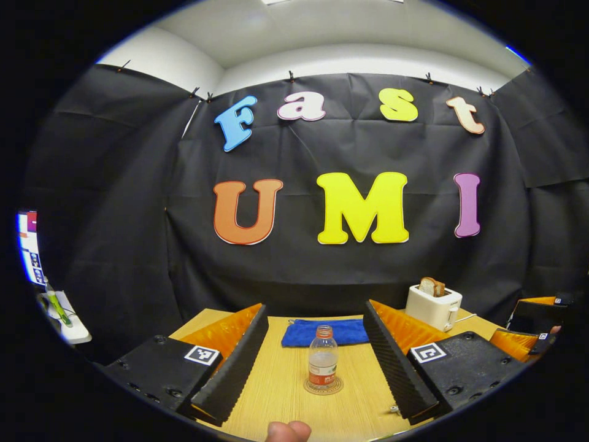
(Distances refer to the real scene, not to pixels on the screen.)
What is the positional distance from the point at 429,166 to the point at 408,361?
31.37 inches

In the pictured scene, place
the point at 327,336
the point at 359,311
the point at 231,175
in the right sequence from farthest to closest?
the point at 231,175 > the point at 359,311 > the point at 327,336

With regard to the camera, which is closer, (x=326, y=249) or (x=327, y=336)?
(x=327, y=336)

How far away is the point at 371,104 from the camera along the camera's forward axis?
2.265 ft

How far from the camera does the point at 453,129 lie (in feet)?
1.91

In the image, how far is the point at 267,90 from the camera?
31.54 inches

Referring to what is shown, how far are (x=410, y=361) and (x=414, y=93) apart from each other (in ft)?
3.77

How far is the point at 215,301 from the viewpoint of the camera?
2.385 feet

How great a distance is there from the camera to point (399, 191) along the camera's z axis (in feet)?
2.05

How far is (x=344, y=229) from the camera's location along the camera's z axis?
2.152ft

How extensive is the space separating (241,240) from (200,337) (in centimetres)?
63.8

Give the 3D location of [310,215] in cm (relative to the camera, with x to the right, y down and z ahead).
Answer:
(5.6, -2.3, 68.3)

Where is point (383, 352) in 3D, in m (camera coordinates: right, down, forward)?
(0.047, 0.084, 0.078)

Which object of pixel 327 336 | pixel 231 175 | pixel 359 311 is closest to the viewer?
pixel 327 336

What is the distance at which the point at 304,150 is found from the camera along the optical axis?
716mm

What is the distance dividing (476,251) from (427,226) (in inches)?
11.80

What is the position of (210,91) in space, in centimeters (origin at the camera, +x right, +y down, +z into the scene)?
(-56.3, -92.1, 89.1)

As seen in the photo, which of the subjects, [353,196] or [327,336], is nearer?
[327,336]

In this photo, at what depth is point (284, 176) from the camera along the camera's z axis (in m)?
0.73

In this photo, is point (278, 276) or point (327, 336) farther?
point (278, 276)

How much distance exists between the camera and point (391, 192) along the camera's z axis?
2.068 feet

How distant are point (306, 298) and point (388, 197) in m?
0.51

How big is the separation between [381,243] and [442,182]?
14.83 inches
